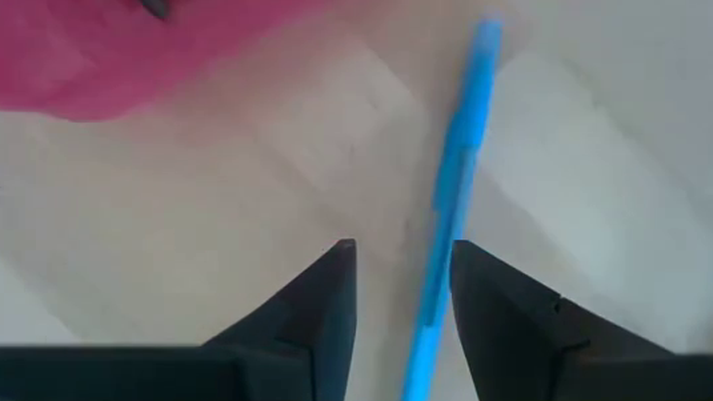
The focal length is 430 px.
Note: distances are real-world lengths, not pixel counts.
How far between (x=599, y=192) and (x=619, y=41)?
5.5 cm

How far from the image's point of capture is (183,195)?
153 mm

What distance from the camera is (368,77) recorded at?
152 mm

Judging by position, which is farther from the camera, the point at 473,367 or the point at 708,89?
the point at 708,89

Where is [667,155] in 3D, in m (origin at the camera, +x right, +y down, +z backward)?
(0.112, -0.016, -0.151)

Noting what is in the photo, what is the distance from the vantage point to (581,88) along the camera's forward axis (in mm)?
151

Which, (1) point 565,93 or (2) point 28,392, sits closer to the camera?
(2) point 28,392

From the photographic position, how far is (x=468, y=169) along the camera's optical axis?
0.497 ft

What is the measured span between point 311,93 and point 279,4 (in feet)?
0.11

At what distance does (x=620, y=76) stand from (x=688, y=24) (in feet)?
0.10

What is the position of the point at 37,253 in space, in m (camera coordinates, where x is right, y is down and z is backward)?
(-0.113, 0.019, -0.153)

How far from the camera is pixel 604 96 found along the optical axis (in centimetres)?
15.1

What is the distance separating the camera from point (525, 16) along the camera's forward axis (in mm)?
151

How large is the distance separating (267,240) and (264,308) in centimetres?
8.6

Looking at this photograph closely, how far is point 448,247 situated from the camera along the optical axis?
152 millimetres

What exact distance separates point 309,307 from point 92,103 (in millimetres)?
127

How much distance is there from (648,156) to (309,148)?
121 millimetres

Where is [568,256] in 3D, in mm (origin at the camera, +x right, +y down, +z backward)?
(76, 20, -152)

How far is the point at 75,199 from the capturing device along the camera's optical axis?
153mm

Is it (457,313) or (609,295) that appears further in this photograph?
(609,295)

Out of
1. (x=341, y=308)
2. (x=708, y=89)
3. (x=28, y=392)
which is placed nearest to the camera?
(x=28, y=392)

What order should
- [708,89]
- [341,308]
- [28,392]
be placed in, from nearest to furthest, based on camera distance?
[28,392] < [341,308] < [708,89]

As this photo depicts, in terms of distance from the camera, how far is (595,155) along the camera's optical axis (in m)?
0.15
